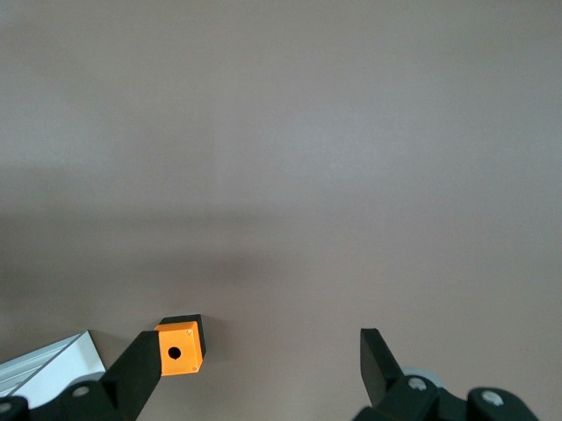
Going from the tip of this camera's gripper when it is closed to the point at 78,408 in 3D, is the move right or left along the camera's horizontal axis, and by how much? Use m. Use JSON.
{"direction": "left", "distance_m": 0.047}

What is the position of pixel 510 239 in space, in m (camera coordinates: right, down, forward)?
(0.408, 0.049, 0.605)

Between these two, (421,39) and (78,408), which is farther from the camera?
(421,39)

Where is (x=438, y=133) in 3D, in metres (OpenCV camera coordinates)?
(0.269, -0.135, 0.585)

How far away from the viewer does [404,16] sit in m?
0.563

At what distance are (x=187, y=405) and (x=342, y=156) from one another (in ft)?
1.800

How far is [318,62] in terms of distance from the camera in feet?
1.876

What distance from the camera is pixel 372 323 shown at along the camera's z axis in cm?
62.3

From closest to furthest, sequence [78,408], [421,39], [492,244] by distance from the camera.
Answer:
[78,408]
[421,39]
[492,244]

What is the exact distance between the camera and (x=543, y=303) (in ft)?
2.026

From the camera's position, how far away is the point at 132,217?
23.72 inches

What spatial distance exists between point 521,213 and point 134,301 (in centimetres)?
71.4

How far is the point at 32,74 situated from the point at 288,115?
0.444 metres

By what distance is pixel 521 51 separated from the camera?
0.569 m

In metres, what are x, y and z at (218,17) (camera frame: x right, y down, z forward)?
(-0.109, -0.325, 0.564)

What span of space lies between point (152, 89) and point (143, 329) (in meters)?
0.430

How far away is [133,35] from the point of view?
568 millimetres

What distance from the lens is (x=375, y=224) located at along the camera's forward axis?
0.602 m

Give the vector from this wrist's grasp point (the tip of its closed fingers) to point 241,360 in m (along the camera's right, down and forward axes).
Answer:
(-0.066, 0.219, 0.468)

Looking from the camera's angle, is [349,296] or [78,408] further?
[349,296]

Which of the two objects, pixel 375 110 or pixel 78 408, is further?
pixel 375 110

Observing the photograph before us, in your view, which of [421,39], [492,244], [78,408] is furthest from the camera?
[492,244]

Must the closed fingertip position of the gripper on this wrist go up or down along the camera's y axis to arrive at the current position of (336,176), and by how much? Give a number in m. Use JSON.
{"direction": "up", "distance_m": 0.121}

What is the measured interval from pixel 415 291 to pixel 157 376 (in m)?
0.559

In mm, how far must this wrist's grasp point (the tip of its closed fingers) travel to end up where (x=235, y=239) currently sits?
449

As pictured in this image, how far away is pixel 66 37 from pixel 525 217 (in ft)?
2.808

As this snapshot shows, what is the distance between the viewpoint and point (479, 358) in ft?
2.068
